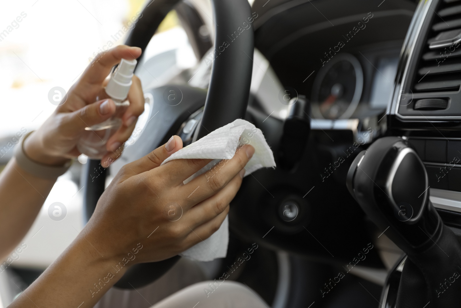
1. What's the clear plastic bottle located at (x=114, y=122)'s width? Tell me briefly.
About 3.6 cm, judging by the image.
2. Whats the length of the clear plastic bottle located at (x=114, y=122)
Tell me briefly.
Maybe 13.1 cm.
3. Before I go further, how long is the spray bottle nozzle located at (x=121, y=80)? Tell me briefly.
Roughly 4.2 cm at its longest.
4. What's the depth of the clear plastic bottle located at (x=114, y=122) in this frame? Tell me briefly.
Depth: 50.0 cm.
